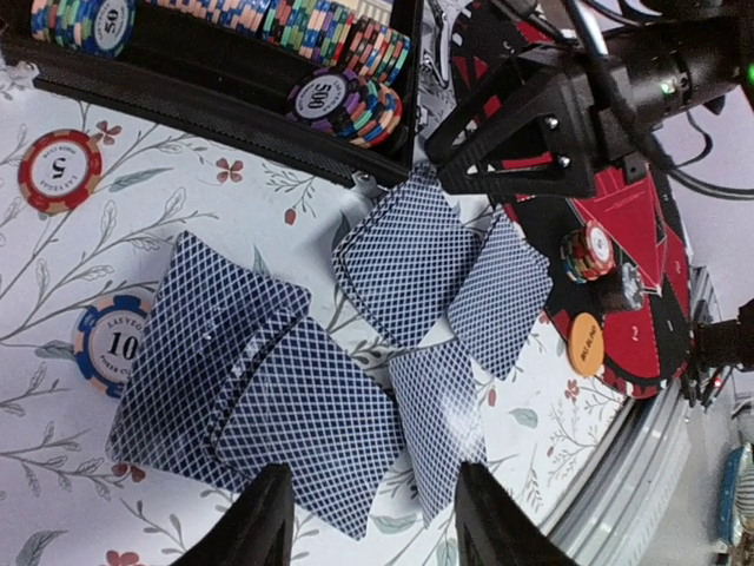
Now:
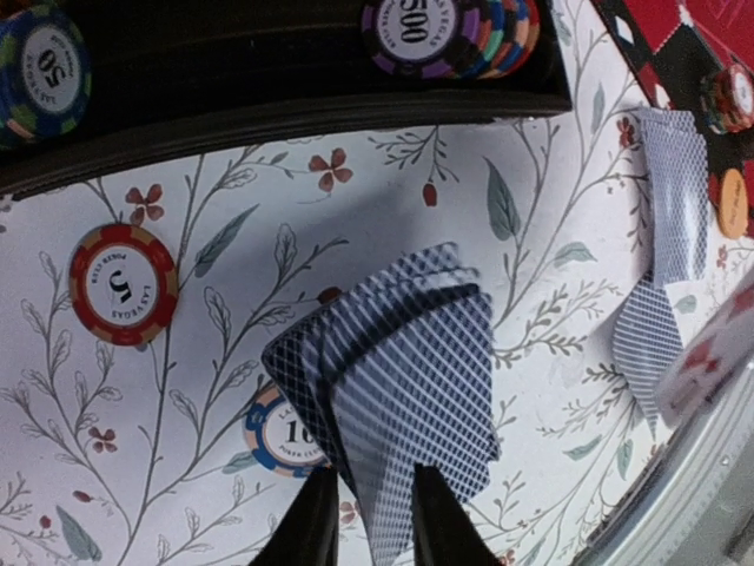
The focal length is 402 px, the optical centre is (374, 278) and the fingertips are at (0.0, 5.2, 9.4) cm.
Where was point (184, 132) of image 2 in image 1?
[161, 93]
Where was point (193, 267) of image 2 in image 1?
[111, 183]
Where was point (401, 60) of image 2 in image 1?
[301, 117]
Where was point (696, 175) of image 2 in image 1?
[532, 289]
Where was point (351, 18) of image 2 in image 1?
[284, 90]
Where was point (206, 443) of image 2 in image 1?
[38, 317]
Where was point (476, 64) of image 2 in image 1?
[347, 128]
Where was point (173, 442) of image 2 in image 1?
[15, 301]
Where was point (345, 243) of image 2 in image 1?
[216, 219]
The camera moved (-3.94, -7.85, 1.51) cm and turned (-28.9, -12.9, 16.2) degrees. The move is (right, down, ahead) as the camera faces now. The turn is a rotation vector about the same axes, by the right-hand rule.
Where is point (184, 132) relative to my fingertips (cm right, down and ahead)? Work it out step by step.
Same point in image 1: (161, 93)
Lens distortion: too large to triangulate
Depth ≈ 8.6 cm
Right of the camera ≈ -4.6 cm
Down from the camera ≈ -3.5 cm
From the fingertips = (right, down, depth) − fingertips = (-4.6, -3.5, 8.6) − (0.0, 5.2, 9.4) = (-4.6, -8.7, -0.8) cm
Between the fingers? no
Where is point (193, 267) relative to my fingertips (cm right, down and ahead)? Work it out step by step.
Same point in image 1: (111, 183)
Lens distortion: noticeable, but triangulation still works here
With the camera's turn undone = (111, 183) rotated by (28.9, 12.9, -16.2) degrees = (138, 34)
Disparity in y = 34 − 267 = -233 px
Pixels from centre = 34 − 278 = -244 px
Depth = (focal length × move down − pixels from centre × move ahead) / disparity = (402 × (-7.85) − (-244) × 1.51) / (-233) = (-3155.7 − (-368.44)) / (-233) = -2787.26 / (-233) = 12.0 cm
Right of the camera ≈ -5.8 cm
Down from the camera ≈ -0.4 cm
From the fingertips = (right, down, depth) − fingertips = (-5.8, -0.4, 12.0) − (0.0, 5.2, 9.4) = (-5.8, -5.6, 2.6) cm
Between the fingers? no
